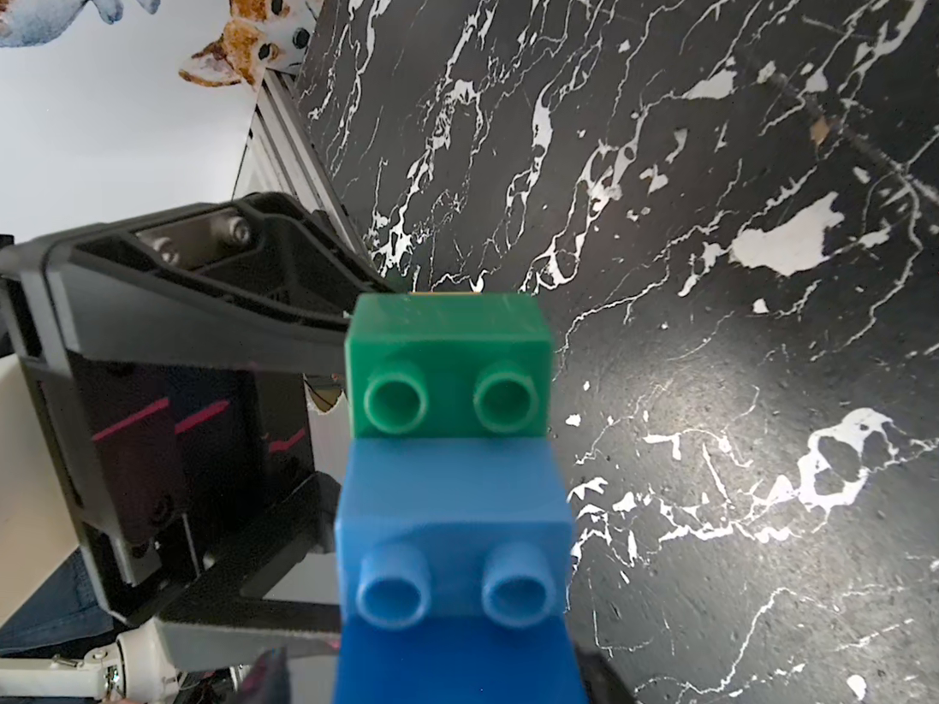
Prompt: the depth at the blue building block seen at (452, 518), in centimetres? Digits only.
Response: 7.4

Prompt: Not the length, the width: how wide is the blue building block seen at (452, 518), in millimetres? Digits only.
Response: 31

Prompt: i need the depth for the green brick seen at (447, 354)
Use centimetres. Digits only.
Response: 8.5

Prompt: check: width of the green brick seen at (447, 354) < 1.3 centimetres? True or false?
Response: False

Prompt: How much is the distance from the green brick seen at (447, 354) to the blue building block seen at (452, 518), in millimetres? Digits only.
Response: 22

